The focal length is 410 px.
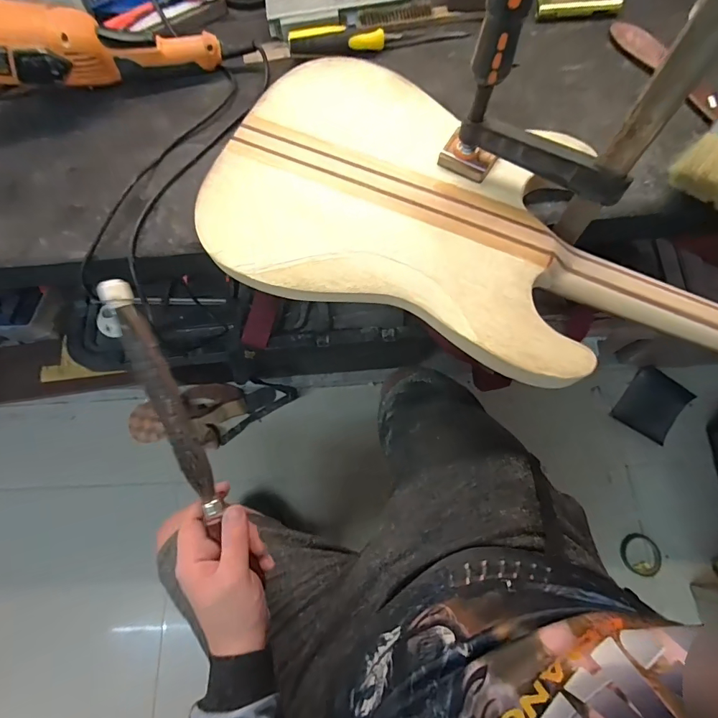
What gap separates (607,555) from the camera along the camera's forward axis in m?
1.029

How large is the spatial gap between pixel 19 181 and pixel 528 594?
0.758 meters

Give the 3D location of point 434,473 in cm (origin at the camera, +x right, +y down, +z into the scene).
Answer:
(10.7, 16.1, 58.4)

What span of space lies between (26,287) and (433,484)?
126.2 centimetres

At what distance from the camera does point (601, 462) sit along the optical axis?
43.29 inches

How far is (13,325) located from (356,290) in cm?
123.1

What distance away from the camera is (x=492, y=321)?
40.2 cm

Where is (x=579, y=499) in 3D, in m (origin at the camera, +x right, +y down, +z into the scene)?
(0.574, 0.365, 1.076)

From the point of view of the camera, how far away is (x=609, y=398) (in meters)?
1.133

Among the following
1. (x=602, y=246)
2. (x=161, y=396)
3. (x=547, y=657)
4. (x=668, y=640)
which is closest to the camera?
(x=668, y=640)

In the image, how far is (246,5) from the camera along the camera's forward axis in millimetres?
622

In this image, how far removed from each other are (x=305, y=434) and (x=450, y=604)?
0.838m

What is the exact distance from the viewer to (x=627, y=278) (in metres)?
0.428

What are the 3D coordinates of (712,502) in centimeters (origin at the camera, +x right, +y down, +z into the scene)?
(89.1, 36.1, 104.3)

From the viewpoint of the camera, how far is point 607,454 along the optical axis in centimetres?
110.2

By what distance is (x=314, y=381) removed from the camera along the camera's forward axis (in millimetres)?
1184

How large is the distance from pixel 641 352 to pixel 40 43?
4.501ft

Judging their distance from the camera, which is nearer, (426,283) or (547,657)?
(547,657)

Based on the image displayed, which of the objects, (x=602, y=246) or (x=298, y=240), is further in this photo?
(x=602, y=246)

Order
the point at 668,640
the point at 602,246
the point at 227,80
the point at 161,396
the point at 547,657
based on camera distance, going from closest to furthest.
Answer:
the point at 668,640, the point at 547,657, the point at 161,396, the point at 227,80, the point at 602,246

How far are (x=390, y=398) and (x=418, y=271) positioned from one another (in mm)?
317

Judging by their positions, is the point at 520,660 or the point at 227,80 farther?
the point at 227,80

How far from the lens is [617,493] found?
107.2cm
